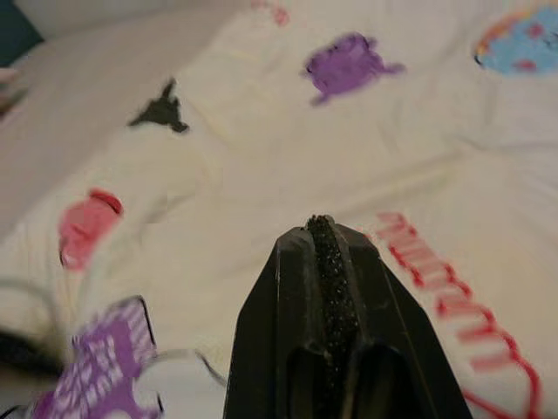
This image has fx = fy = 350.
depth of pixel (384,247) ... 22.2 cm
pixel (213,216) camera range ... 29.0 cm
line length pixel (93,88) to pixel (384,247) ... 85.0 cm
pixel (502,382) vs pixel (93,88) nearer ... pixel (502,382)
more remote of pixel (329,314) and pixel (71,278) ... pixel (71,278)
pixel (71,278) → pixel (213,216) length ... 12.5 cm
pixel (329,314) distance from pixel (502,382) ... 14.0 cm
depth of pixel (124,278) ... 26.9 cm
